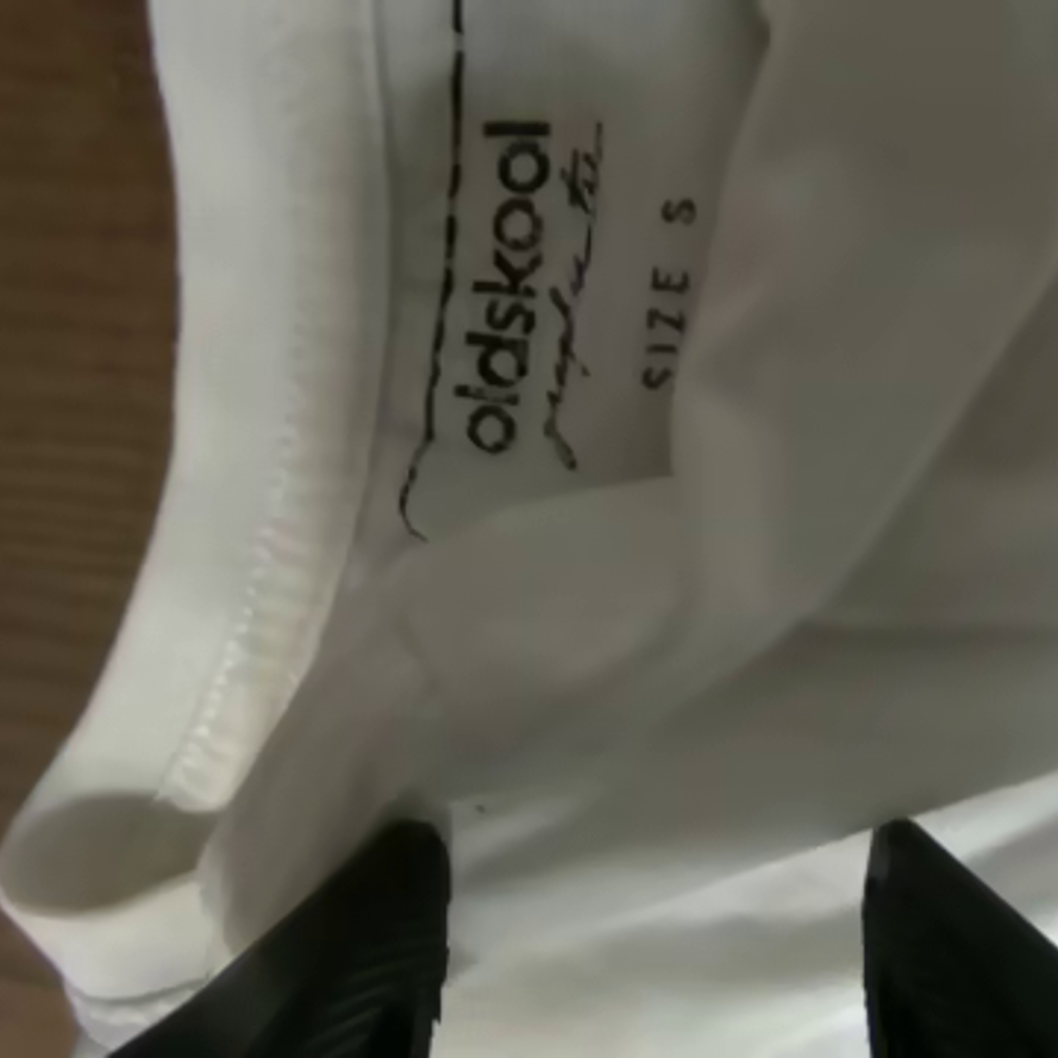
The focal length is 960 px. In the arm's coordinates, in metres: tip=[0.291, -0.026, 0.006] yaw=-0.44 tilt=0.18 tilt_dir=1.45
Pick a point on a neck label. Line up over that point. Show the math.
Neck label: pixel (527, 295)
Spot straight below the gripper: (631, 806)
Gap right in the image ~ -0.011 m
Gap up in the image ~ 0.054 m
Image right, in the arm's axes = (cos(yaw), sin(yaw)) = (cos(-0.44), sin(-0.44)) = (0.905, -0.426)
Image up, in the arm's axes = (-sin(yaw), cos(yaw)) = (0.426, 0.905)
Move = gap right * image right + gap up * image up = -0.011 * (0.905, -0.426) + 0.054 * (0.426, 0.905) = (0.013, 0.054) m
Goal = tip + move = (0.291, -0.026) + (0.013, 0.054) = (0.304, 0.028) m
Length of the move = sqrt(0.013**2 + 0.054**2) = 0.056 m
Lined up before the move (within 0.02 m)? 0.056 >= 0.02, so no
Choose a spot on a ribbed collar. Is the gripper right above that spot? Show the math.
Ribbed collar: pixel (251, 442)
Spot straight below the gripper: (631, 806)
Gap right in the image ~ -0.042 m
Gap up in the image ~ 0.039 m
Image right, in the arm's axes = (cos(yaw), sin(yaw)) = (cos(-0.44), sin(-0.44)) = (0.905, -0.426)
Image up, in the arm's axes = (-sin(yaw), cos(yaw)) = (0.426, 0.905)
Move = gap right * image right + gap up * image up = -0.042 * (0.905, -0.426) + 0.039 * (0.426, 0.905) = (-0.021, 0.053) m
Goal = tip + move = (0.291, -0.026) + (-0.021, 0.053) = (0.270, 0.027) m
Length of the move = sqrt((-0.021)**2 + 0.053**2) = 0.057 m
Lined up (within 0.02 m)? 0.057 >= 0.02, so no
